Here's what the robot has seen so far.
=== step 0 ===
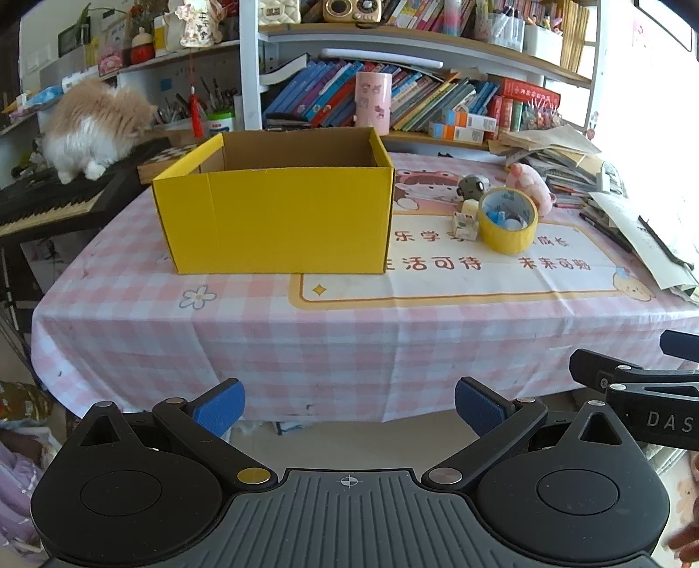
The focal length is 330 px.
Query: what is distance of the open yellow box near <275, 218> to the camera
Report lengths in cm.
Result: 29.7 cm
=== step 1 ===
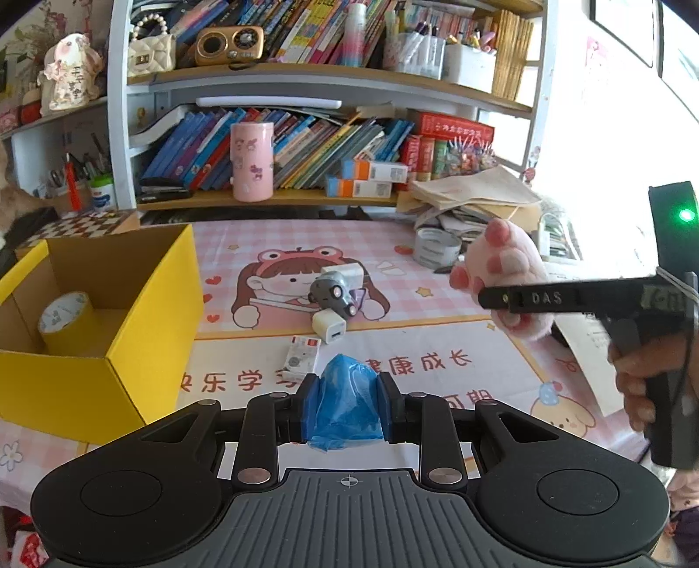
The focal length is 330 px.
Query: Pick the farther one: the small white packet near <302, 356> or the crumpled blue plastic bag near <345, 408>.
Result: the small white packet
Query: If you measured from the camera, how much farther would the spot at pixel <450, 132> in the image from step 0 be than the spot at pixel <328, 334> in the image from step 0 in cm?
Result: 44.1 cm
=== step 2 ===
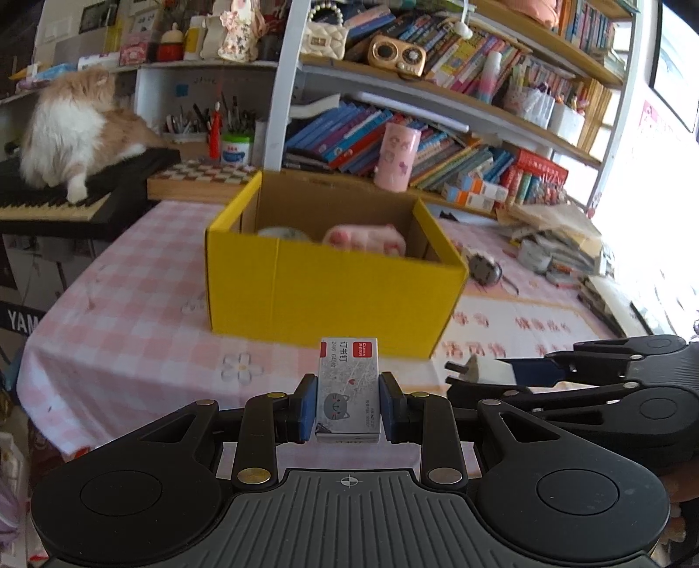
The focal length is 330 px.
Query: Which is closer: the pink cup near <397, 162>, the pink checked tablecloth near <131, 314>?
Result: the pink checked tablecloth
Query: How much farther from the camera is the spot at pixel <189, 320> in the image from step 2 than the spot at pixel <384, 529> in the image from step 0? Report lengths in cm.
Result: 27.6 cm
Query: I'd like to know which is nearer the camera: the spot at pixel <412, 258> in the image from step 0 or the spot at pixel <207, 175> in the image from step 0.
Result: the spot at pixel <207, 175> in the image from step 0
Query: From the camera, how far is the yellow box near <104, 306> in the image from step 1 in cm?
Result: 35.4 cm
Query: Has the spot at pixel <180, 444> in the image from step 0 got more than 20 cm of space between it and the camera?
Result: no
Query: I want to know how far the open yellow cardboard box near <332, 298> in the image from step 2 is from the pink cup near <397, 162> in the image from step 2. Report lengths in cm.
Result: 54.5 cm
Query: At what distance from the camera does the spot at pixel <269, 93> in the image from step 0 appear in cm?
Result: 71.3 cm
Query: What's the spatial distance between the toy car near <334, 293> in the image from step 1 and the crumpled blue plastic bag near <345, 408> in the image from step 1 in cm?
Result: 23.8 cm
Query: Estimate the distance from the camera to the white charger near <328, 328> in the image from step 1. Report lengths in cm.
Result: 35.1 cm
